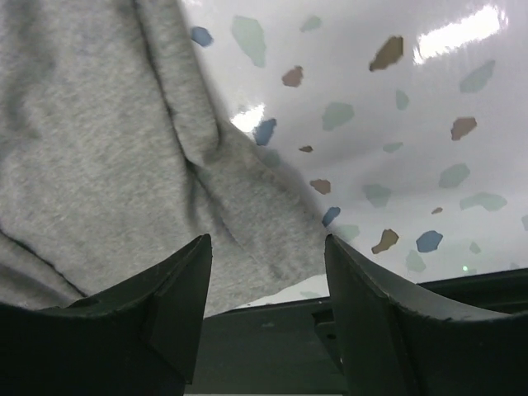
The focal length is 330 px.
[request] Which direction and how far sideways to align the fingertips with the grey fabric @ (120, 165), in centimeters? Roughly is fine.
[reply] Roughly 8 centimeters left for the grey fabric @ (120, 165).
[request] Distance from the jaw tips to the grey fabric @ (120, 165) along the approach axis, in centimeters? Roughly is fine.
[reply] Around 4 centimeters to go.
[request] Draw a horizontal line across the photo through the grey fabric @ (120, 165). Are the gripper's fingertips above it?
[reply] No.
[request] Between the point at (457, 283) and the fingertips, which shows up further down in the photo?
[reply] The point at (457, 283) is further down in the photo.
